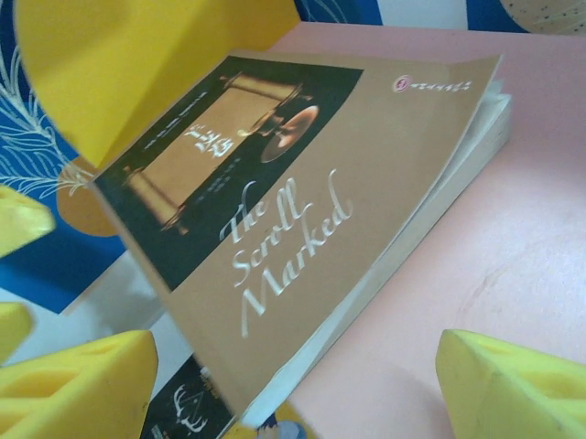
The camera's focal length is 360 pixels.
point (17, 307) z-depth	14.1 centimeters
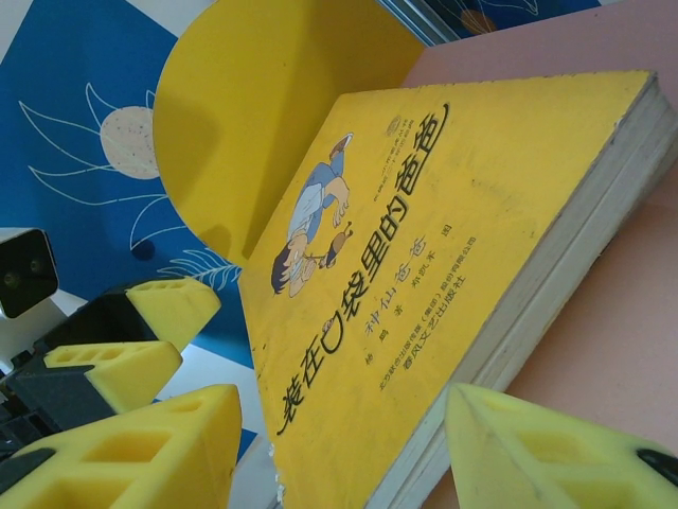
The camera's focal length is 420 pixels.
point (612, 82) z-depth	8.7 centimeters
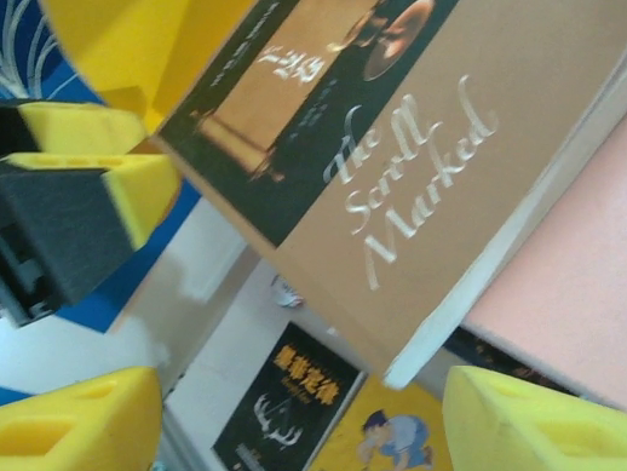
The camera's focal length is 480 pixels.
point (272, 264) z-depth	16.8 centimeters
